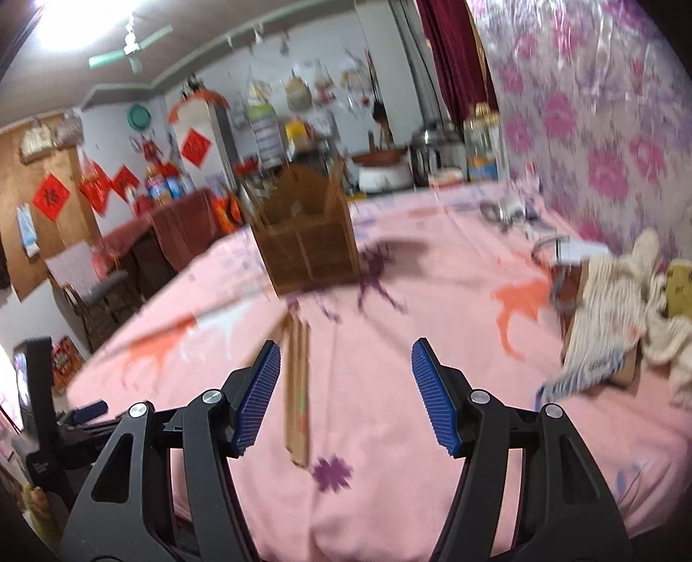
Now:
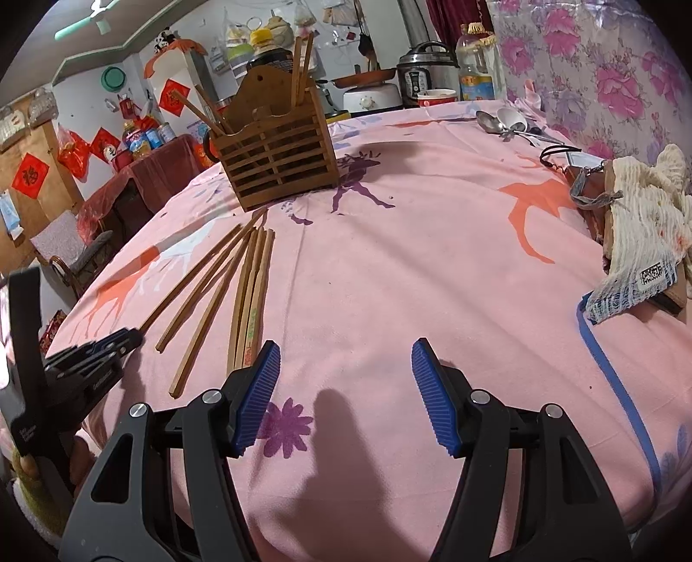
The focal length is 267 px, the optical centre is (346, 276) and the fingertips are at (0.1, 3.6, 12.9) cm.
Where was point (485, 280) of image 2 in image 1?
[471, 375]
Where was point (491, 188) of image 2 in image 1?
[486, 292]
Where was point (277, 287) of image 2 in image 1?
[318, 373]
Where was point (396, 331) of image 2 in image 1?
[407, 412]
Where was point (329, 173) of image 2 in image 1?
[353, 273]
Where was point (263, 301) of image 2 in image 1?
[307, 383]
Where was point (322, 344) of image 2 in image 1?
[356, 419]
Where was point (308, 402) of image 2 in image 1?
[348, 457]
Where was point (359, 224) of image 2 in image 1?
[380, 326]
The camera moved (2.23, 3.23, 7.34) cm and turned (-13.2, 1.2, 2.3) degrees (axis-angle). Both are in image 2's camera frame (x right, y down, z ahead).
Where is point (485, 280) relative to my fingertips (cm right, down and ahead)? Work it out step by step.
Same point in image 1: (471, 375)
Lens distortion: too large to triangulate
Depth ≈ 15.4 cm
Right of the camera ≈ 8.9 cm
Down from the camera ≈ 0.3 cm
From the fingertips = (right, down, depth) − fingertips = (8.9, 0.3, 15.4) − (0.1, 3.6, 12.9) = (8.8, -3.3, 2.5) cm
If I closed now, would that point be between the fingertips? no
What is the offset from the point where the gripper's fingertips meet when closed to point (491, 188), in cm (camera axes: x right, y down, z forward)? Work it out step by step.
Same point in image 1: (486, 292)
Lens distortion: too large to triangulate
Depth ≈ 23.0 cm
Right of the camera ≈ 14.7 cm
Down from the camera ≈ -8.9 cm
From the fingertips = (right, down, depth) − fingertips = (14.7, -8.9, 23.0) − (0.1, 3.6, 12.9) = (14.6, -12.5, 10.1) cm
If I closed now, would that point be between the fingertips? no
